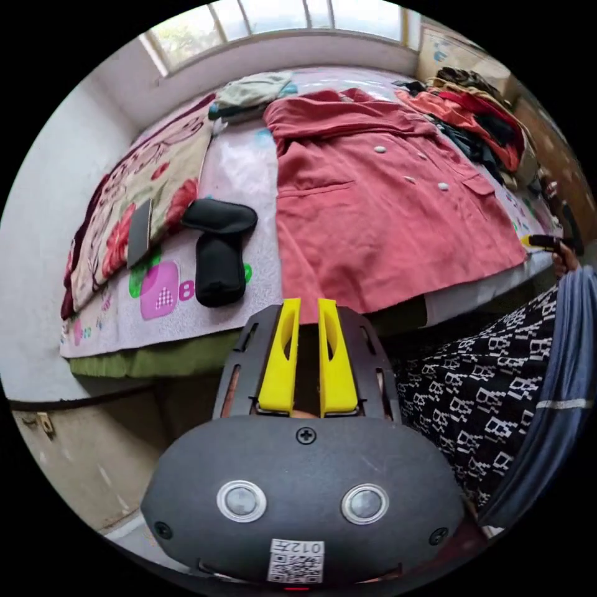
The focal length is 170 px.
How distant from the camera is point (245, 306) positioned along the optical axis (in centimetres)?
35.0

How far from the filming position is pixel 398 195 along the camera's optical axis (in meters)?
0.344

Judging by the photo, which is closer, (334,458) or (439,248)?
(334,458)

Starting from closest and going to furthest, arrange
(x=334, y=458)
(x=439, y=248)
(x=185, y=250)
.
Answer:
(x=334, y=458) → (x=439, y=248) → (x=185, y=250)

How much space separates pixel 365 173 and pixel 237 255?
388 millimetres

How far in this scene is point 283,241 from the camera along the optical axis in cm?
34.2

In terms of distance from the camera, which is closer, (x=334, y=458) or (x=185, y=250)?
(x=334, y=458)

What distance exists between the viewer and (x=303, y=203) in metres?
0.359

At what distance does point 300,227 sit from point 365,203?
16.0 cm

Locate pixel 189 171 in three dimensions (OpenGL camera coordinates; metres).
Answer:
(-0.368, 0.440, -0.410)

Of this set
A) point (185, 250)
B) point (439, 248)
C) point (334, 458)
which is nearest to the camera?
point (334, 458)

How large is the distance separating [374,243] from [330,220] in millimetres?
102

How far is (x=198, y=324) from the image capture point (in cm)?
35.7

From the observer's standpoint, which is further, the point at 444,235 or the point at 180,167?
the point at 180,167

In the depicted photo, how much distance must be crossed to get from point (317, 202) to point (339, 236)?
0.103m

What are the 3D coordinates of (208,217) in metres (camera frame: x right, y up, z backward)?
(-0.217, 0.205, -0.349)

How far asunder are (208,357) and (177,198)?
1.448ft

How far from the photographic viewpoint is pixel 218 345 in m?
0.351

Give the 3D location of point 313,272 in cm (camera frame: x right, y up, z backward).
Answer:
(2.4, 6.1, -32.9)

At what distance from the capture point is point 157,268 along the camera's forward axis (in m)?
0.402

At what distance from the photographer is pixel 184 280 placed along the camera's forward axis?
384mm

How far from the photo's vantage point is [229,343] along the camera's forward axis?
348mm

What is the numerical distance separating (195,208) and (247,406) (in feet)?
1.514
